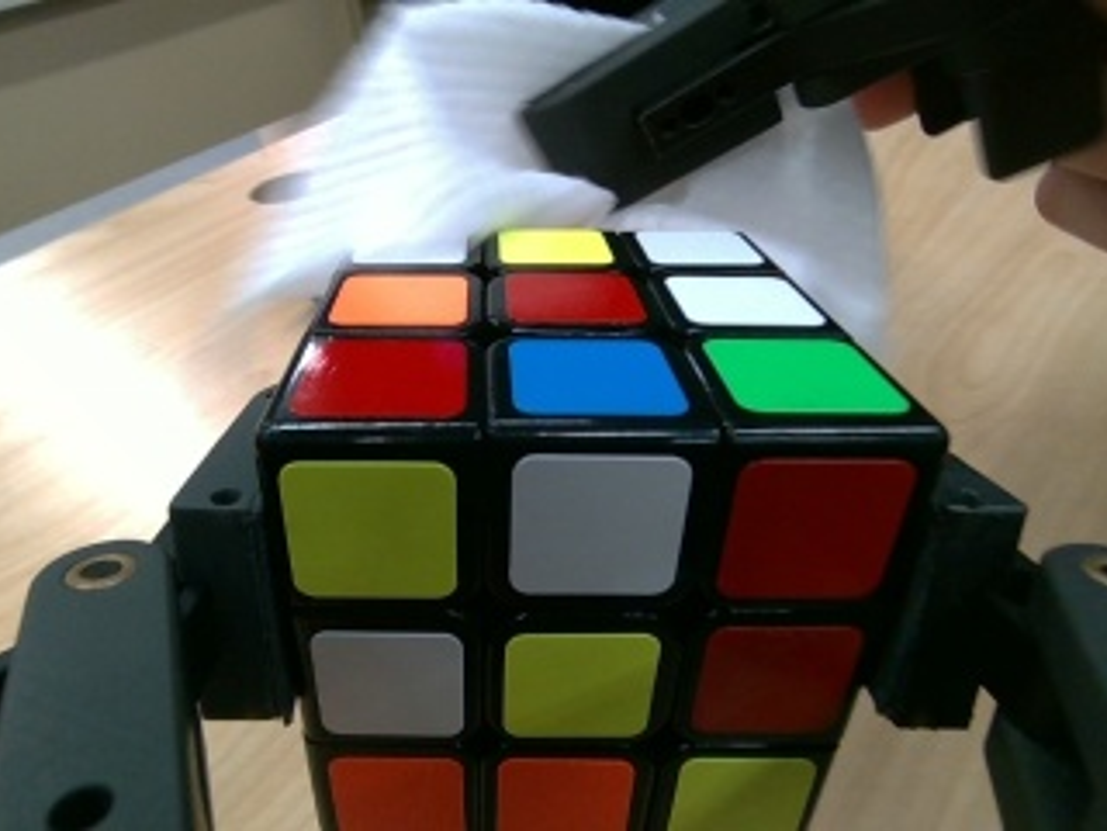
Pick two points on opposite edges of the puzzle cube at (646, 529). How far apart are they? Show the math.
Physical size ≈ 6.0 cm
Endpoints: (271, 529), (921, 529)
Apparent size = 921 − 271 = 650 px
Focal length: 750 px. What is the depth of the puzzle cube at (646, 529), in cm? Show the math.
Depth = focal length × physical size ÷ apparent size = 750 × 6.0 ÷ 650 = 6.9 cm
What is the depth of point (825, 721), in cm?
7.8
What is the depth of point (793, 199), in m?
0.138
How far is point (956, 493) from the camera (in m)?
0.072
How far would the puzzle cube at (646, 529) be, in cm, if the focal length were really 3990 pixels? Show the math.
Depth = focal length × physical size ÷ apparent size = 3990 × 6.0 ÷ 650 = 36.8 cm
